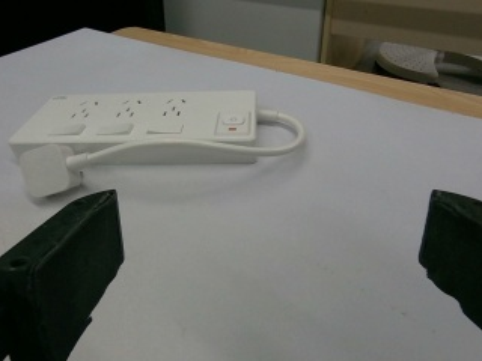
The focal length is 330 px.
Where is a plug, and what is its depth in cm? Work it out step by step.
Pixel: (51, 178)
Edge pixels: (42, 146), (57, 191)
Apparent size = √((57 − 42)² + (191 − 146)²) = 47 px
Actual size ≈ 3.6 cm
Distance = focal length × actual size / apparent size = 330 × 3.6 / 47 = 25.3 cm
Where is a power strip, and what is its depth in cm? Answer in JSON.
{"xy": [91, 122], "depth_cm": 29.4}
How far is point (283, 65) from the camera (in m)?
0.476
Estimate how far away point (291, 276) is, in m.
0.194
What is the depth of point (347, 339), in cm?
16.4
